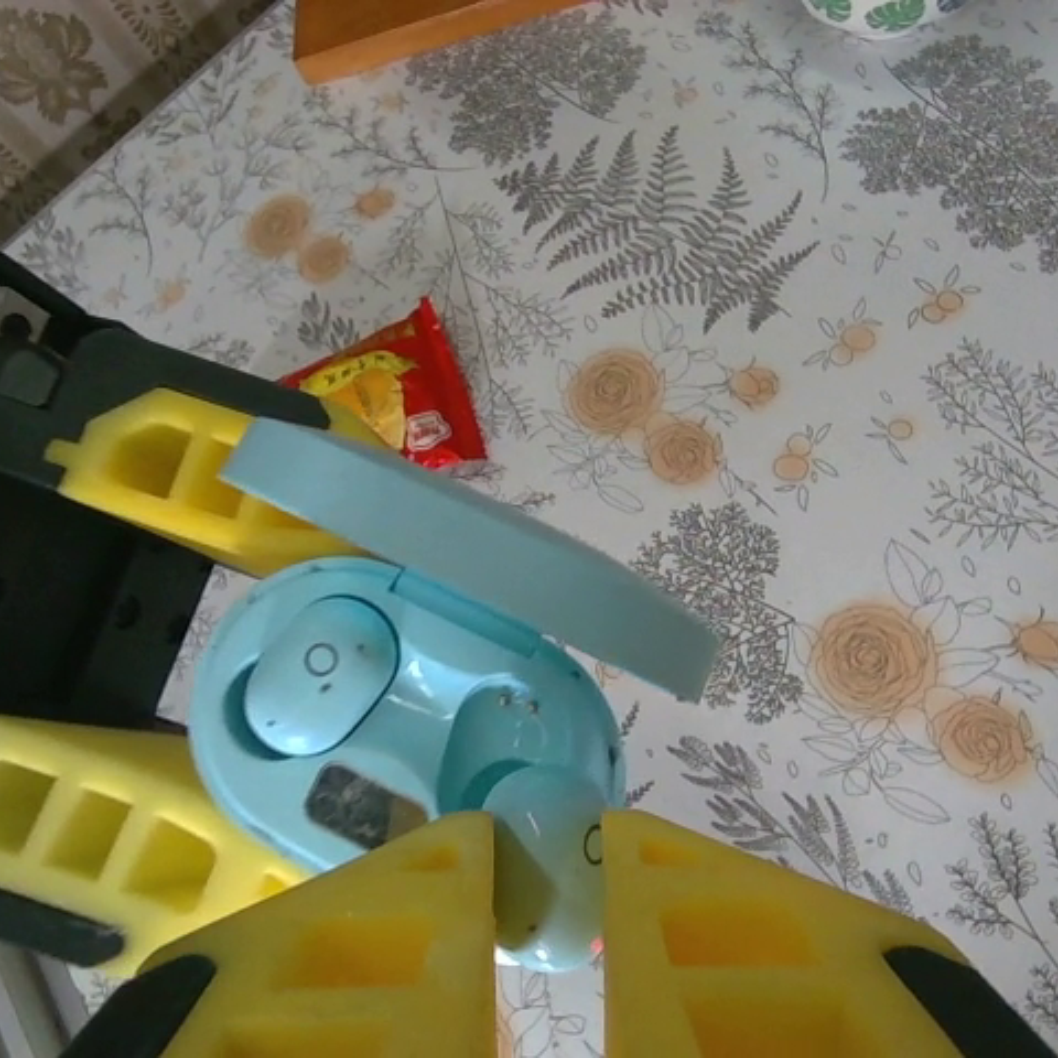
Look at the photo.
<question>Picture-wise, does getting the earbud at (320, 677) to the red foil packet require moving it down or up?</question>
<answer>Up.</answer>
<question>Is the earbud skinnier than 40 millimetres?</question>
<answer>Yes.</answer>
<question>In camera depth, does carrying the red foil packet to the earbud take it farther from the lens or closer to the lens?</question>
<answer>Closer.</answer>
